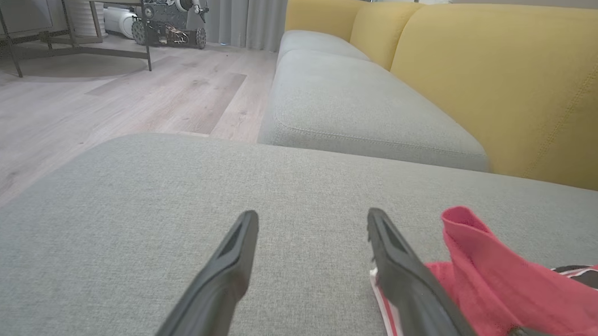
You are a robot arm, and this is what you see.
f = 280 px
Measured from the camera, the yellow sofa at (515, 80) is 68.1cm away.
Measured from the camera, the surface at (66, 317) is 16.8cm away.
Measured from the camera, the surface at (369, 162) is 42.5cm away.
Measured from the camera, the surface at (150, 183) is 30.4cm away.
